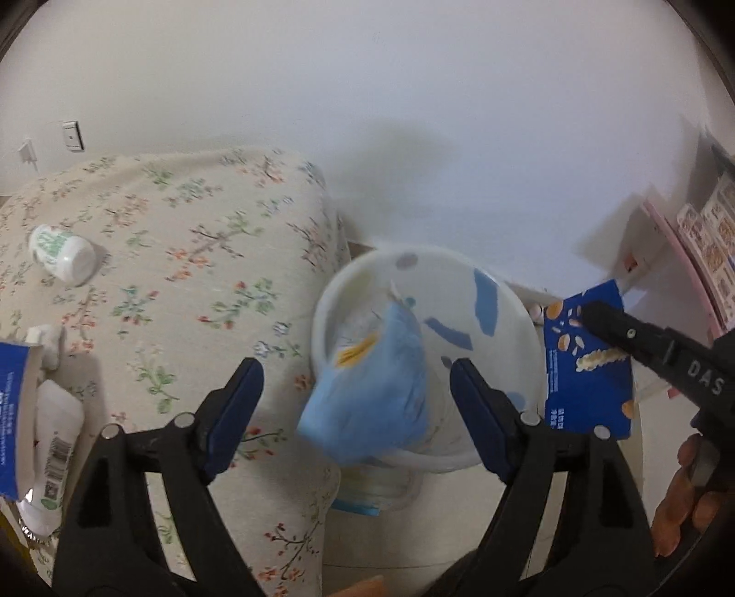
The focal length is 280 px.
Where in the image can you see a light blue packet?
(377, 391)

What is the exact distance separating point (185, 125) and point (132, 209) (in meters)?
0.29

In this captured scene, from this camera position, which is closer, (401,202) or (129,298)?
(129,298)

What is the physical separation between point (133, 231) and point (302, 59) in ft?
1.03

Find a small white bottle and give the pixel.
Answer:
(62, 253)

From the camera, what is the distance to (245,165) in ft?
0.84

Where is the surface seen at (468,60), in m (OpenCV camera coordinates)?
(0.149, -0.302, 0.261)

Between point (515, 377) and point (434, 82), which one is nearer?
point (515, 377)

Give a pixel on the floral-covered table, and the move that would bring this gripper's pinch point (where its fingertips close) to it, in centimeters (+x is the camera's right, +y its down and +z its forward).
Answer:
(184, 230), offset (-13.7, -8.2, 6.3)

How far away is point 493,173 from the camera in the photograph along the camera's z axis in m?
0.39

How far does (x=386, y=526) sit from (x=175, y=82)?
28.74 inches

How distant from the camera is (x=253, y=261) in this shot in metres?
0.19

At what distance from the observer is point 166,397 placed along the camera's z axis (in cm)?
12.4

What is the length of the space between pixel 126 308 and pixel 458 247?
1.748 feet

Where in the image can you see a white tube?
[51,441]

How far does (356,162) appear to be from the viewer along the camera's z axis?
0.42 meters

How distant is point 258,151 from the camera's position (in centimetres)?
27.2

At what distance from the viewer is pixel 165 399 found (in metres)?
0.12

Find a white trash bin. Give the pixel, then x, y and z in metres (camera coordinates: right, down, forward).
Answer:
(511, 298), at (0.139, 0.009, 0.226)

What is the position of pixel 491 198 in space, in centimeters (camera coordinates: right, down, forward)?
(23.3, -15.5, 43.0)

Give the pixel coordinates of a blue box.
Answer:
[16, 413]

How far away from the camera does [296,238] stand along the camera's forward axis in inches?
8.24

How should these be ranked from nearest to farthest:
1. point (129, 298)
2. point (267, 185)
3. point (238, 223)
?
point (129, 298) → point (238, 223) → point (267, 185)
